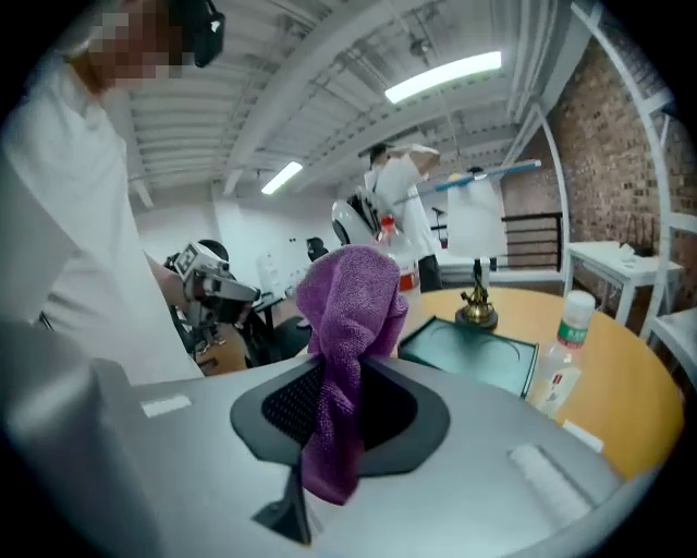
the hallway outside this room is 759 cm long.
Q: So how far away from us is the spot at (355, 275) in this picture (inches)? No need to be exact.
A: 4 in
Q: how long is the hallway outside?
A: 759 cm
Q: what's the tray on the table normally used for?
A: holding or carrying things
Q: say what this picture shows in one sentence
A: a fisheye view from a gripper holding up a purple towel near a round wooden table, with people in white tops in the room.
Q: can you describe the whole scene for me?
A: a gripper holds a purple towel in the middle of a wide fisheye view, with a round wooden table behind it carrying a dark tray, bottles and a lamp with a brass-coloured base. a person in white stands close by on the left and another is further back. the room has a white ceiling with bright strip lights and a brick wall on the right.
